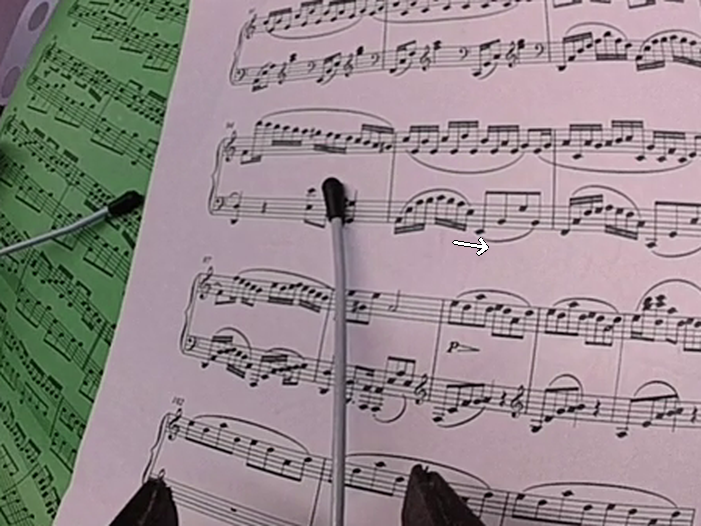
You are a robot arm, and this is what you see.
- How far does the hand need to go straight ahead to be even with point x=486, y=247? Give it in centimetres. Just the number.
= 5
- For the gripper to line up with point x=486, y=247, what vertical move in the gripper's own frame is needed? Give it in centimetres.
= up: 3
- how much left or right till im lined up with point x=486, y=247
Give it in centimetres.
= right: 5
